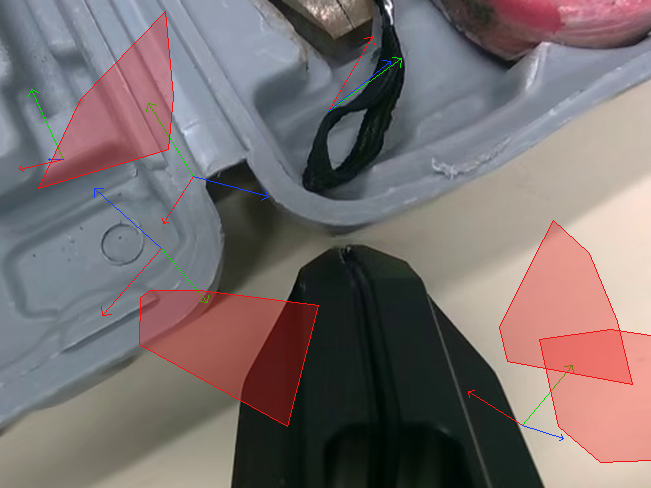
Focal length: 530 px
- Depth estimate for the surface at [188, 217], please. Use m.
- 0.084 m
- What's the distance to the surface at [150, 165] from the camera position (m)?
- 0.087 m
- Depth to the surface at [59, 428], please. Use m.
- 0.092 m
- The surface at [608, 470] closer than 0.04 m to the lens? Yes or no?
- no
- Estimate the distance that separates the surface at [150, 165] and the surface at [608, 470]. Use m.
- 0.094 m
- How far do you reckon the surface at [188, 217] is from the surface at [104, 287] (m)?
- 0.023 m
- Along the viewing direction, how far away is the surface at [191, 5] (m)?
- 0.098 m
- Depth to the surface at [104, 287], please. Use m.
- 0.094 m
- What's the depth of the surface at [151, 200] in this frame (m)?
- 0.099 m
